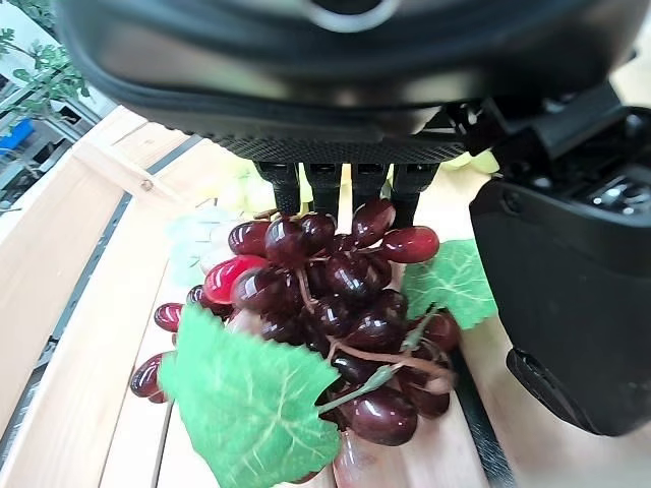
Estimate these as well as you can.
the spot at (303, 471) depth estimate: 8.9cm
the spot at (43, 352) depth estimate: 22.2cm
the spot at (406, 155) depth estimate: 8.3cm
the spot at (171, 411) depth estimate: 20.8cm
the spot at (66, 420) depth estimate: 21.0cm
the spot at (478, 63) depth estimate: 4.6cm
